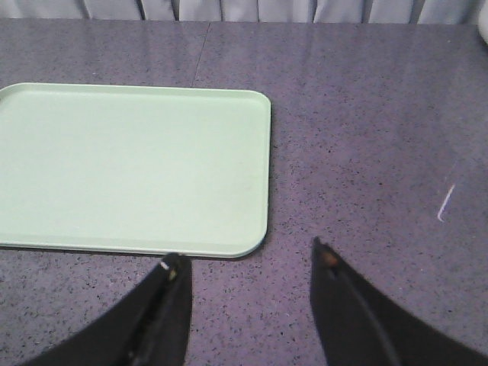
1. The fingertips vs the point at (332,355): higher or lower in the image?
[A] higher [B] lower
[A]
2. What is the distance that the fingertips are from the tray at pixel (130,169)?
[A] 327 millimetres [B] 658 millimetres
[A]
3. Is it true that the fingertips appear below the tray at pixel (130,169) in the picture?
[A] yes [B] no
[A]
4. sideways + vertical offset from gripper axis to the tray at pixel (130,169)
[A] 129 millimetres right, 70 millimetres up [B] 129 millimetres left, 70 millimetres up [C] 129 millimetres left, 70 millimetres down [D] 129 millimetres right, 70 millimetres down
[C]
